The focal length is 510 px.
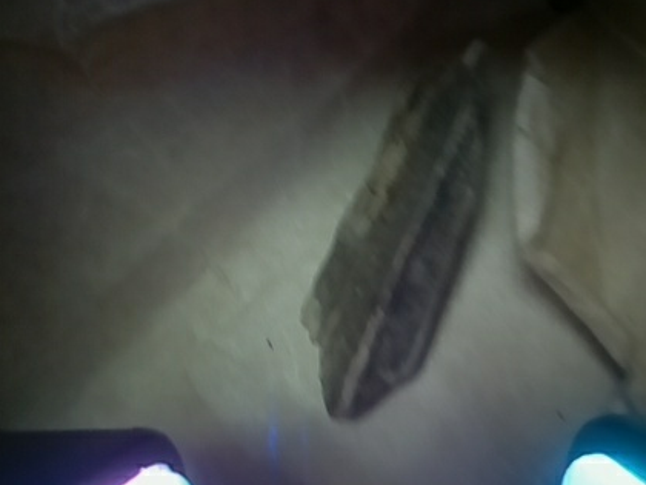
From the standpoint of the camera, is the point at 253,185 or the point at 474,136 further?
the point at 253,185

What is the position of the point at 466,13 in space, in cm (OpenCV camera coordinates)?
(2.9, -4.6, 10.3)

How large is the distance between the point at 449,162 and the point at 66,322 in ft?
0.262

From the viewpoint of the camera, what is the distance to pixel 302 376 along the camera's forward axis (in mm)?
100

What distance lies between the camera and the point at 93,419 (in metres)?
0.105

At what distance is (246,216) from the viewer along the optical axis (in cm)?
10.7

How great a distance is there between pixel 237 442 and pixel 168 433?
0.015 m

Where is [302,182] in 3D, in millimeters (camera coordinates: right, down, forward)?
(-4, -12, 107)

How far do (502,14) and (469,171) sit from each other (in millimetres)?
39

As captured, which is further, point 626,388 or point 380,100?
point 380,100

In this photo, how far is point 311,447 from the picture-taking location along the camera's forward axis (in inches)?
3.77

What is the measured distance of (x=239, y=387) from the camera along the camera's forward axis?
0.102m

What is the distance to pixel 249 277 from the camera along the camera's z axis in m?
0.106

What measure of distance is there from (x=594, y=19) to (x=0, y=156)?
0.112 metres

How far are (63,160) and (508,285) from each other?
8.5cm

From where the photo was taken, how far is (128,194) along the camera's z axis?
0.100 meters

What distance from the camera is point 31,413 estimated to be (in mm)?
103

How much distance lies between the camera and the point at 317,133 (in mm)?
107

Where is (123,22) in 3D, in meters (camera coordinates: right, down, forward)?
(-0.031, -0.034, 0.080)
